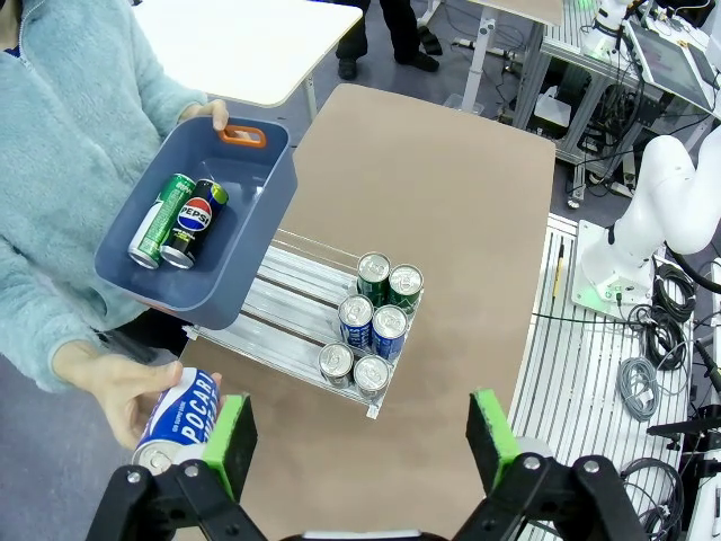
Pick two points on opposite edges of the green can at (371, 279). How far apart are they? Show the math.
Real size ≈ 4.6 cm
Edges: (357, 278), (388, 281)
Size in the image = √((388 − 357)² + (281 − 278)²) = 31 px
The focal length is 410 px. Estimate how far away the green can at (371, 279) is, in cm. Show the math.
Depth = focal length × real size ÷ size in the image = 410 × 4.6 ÷ 31 = 60.8 cm
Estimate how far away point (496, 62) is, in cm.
246.2
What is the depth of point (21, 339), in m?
0.36
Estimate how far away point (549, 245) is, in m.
0.95
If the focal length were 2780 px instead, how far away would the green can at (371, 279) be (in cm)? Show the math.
Depth = focal length × real size ÷ size in the image = 2780 × 4.6 ÷ 31 = 412.5 cm
